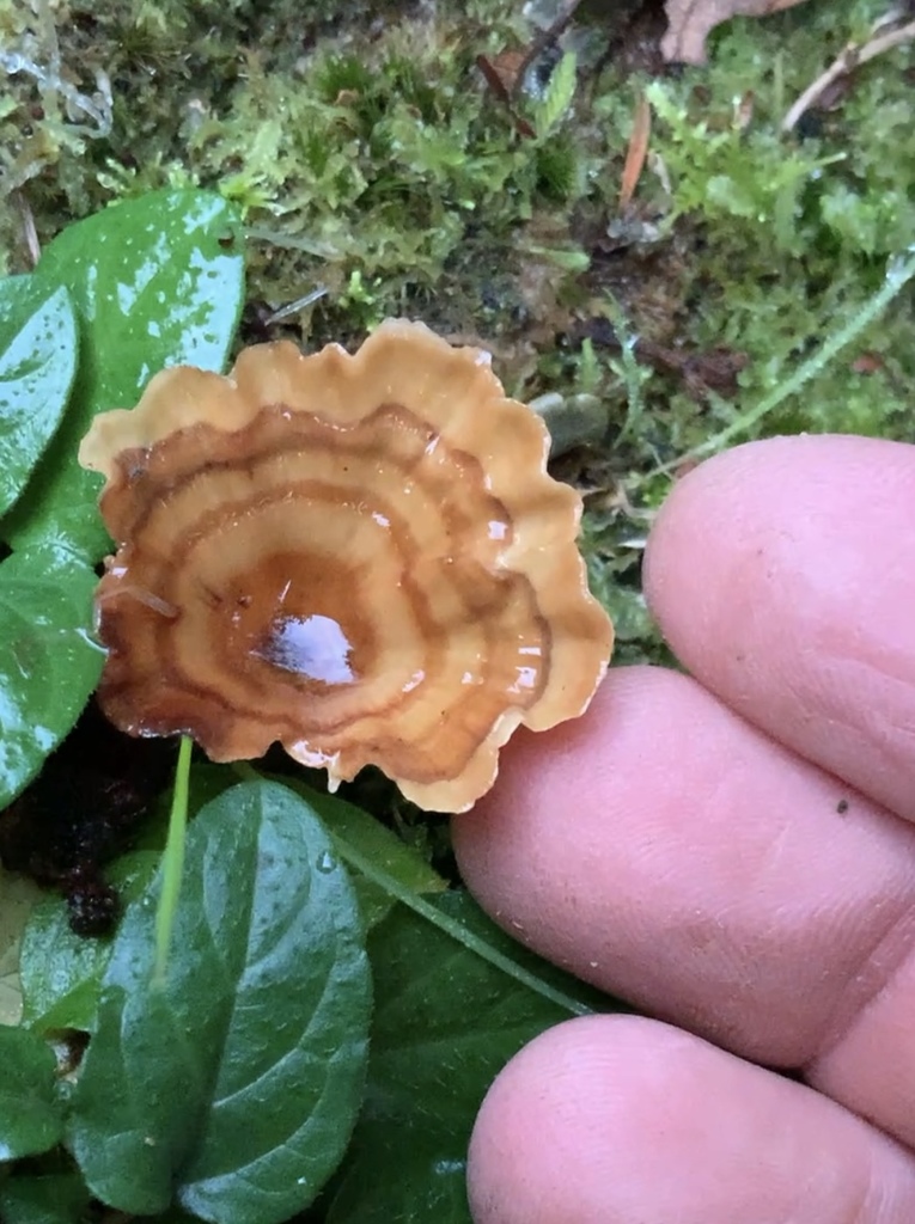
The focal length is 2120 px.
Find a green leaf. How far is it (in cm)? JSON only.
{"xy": [71, 955], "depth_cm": 14.1}
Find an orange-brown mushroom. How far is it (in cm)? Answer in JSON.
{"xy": [345, 563], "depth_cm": 14.6}
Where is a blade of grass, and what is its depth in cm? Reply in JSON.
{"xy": [171, 863], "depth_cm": 12.7}
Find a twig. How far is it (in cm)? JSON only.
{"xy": [636, 151], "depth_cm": 15.3}
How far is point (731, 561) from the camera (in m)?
0.13
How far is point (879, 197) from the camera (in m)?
0.15
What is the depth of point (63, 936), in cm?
14.1
